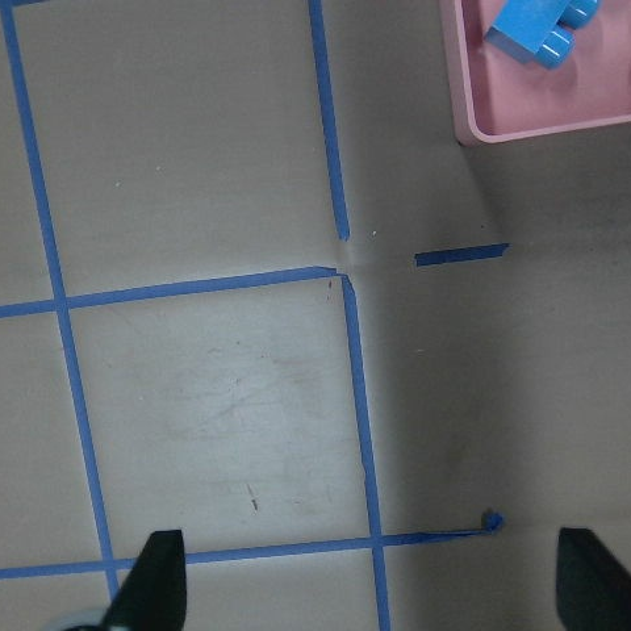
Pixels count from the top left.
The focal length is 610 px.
How much more forward travel do the fingers need to be level with the shiny plastic blue block? Answer in millimetres. Answer: 294 mm.
Checking alignment with the shiny plastic blue block: does the arm go left or right? Answer: Right.
Figure out if the end effector must move up or down in its own image frame to point at the shiny plastic blue block. Answer: Up.
